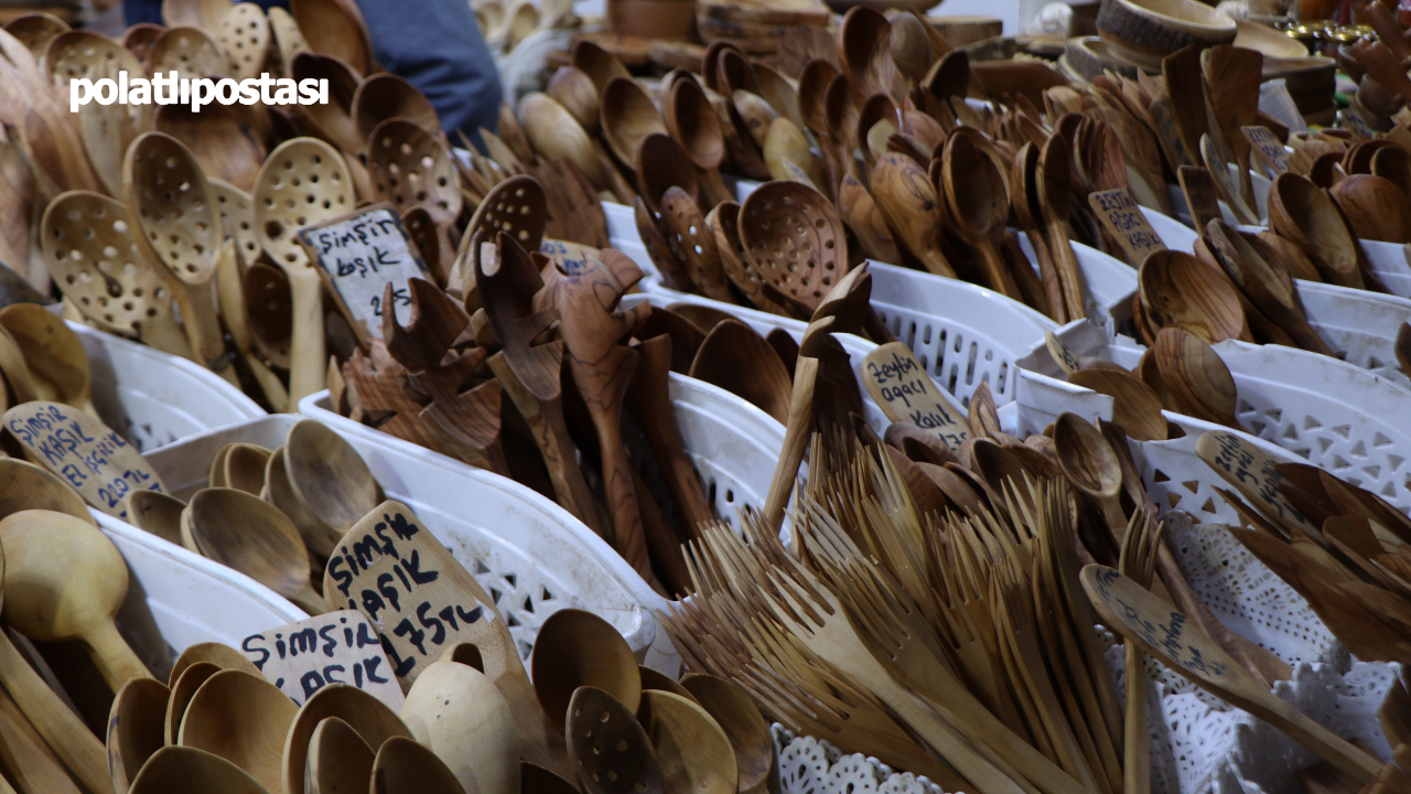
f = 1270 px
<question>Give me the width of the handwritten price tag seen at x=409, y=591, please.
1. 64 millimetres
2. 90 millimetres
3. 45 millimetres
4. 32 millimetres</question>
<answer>1. 64 millimetres</answer>
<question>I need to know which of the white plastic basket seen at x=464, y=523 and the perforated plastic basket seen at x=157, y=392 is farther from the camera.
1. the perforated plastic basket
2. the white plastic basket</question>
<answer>1. the perforated plastic basket</answer>
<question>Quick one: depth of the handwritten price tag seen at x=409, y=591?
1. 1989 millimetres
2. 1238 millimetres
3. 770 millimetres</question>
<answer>3. 770 millimetres</answer>
